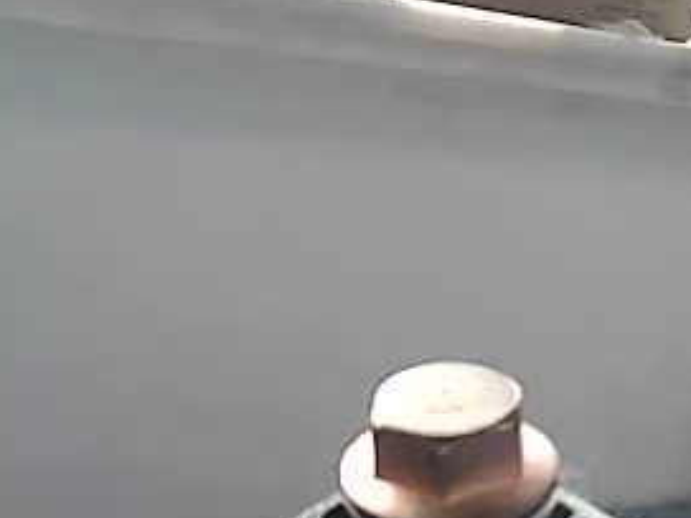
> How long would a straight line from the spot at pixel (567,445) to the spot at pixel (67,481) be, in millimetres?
267 mm
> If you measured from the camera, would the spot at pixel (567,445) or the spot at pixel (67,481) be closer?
the spot at pixel (67,481)
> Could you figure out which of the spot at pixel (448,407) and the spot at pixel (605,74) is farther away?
the spot at pixel (605,74)
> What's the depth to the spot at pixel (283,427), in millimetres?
545 mm
